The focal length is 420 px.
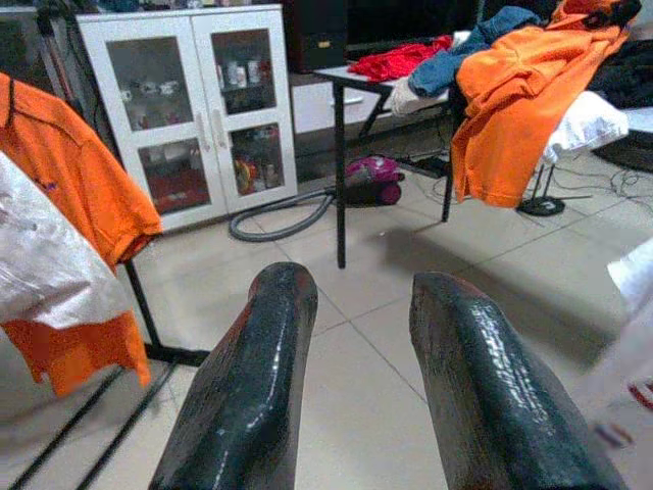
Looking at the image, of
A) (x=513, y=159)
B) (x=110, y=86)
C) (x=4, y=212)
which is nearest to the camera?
(x=4, y=212)

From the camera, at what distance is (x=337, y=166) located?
130.9 cm

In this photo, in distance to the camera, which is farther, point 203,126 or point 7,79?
point 203,126

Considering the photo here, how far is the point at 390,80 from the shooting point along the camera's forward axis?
1014 millimetres

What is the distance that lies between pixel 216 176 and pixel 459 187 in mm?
1127

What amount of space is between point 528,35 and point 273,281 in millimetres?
890

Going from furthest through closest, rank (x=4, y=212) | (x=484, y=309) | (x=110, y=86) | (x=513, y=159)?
(x=110, y=86) → (x=513, y=159) → (x=4, y=212) → (x=484, y=309)

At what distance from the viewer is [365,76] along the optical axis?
1079 mm

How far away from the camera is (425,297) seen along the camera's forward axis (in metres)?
0.085

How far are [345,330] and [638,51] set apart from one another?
3.075 ft

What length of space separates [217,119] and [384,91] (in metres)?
0.841

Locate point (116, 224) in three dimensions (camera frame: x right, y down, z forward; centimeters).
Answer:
(-38.8, -4.1, 75.0)

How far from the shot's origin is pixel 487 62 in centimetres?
76.5

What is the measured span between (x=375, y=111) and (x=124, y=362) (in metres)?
0.947

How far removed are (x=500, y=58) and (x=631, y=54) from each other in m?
0.238

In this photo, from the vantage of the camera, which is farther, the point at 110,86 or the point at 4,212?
the point at 110,86

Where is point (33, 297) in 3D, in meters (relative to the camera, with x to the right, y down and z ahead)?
(-0.461, 0.080, 0.639)

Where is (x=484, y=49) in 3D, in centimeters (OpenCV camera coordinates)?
(34.2, -43.5, 90.3)

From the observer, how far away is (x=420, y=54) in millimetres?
1098

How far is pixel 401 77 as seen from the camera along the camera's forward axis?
1.019 metres

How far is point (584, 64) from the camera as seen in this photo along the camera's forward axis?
2.297 ft

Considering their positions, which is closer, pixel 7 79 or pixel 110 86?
pixel 7 79

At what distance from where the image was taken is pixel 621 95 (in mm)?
708
